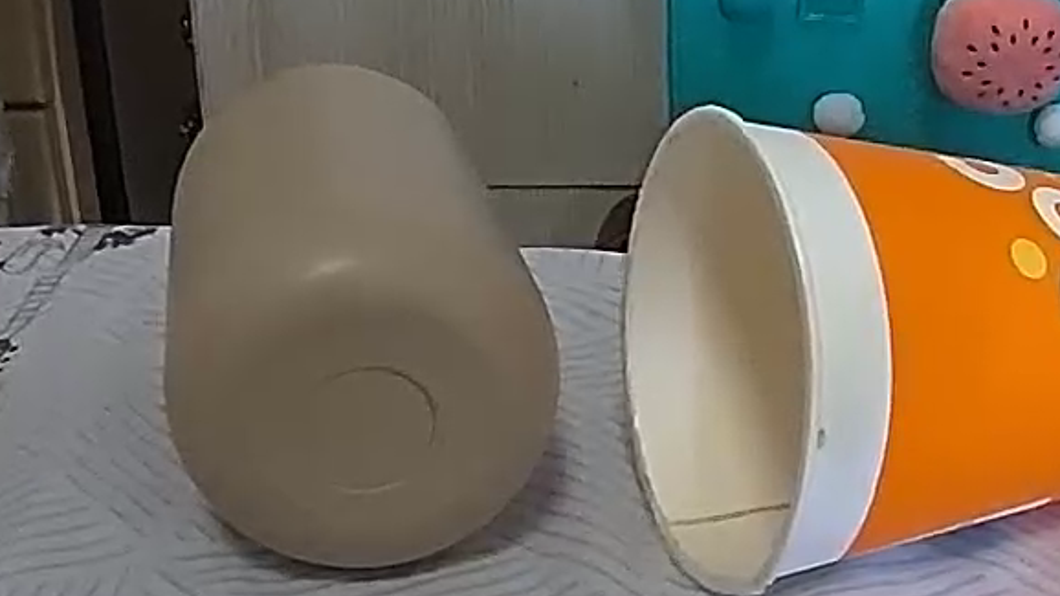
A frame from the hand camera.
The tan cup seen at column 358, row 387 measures 2.8 inches across.
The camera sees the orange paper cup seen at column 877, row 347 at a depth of 8.9 inches.
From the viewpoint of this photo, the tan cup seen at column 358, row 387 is 9.5 inches away.
